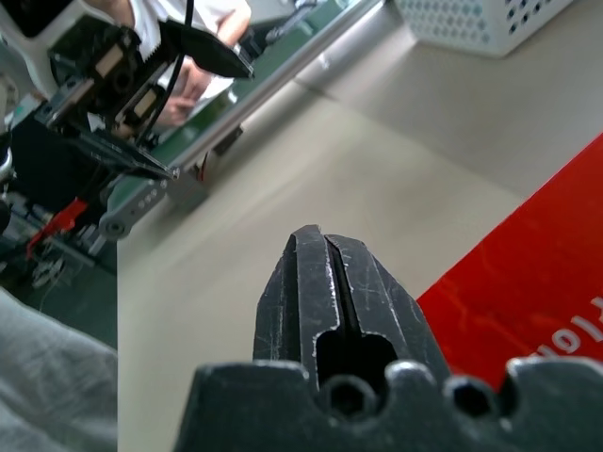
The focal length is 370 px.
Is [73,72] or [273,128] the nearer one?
[73,72]

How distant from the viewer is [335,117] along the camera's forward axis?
0.46 metres

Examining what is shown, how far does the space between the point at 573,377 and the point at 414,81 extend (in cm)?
41.7

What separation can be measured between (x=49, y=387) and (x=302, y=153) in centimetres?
62.5

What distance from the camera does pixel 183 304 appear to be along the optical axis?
0.38 m

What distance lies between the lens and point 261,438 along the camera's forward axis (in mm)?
48

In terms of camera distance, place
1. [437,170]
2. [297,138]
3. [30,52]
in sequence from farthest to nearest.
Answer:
[297,138] > [437,170] > [30,52]

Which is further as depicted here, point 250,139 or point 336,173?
point 250,139

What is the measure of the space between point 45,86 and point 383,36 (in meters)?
0.44

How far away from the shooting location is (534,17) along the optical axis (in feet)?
1.13

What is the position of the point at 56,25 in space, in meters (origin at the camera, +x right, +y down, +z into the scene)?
(-0.148, -0.123, 0.228)

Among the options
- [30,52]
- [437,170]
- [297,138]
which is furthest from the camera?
[297,138]

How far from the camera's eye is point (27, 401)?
0.64 metres

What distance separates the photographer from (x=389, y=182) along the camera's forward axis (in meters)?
0.34

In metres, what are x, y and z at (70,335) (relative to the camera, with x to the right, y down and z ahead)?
(-0.427, 0.209, 0.698)

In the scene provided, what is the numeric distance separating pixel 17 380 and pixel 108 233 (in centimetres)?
39.4

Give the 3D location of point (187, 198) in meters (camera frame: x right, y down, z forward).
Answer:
(-0.146, -0.036, 0.499)

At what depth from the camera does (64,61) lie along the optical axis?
0.23m

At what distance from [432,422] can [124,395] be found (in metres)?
0.36

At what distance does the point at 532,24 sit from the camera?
0.35 metres

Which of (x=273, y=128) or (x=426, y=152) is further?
(x=273, y=128)

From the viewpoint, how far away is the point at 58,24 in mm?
228

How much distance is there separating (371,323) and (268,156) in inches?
17.30
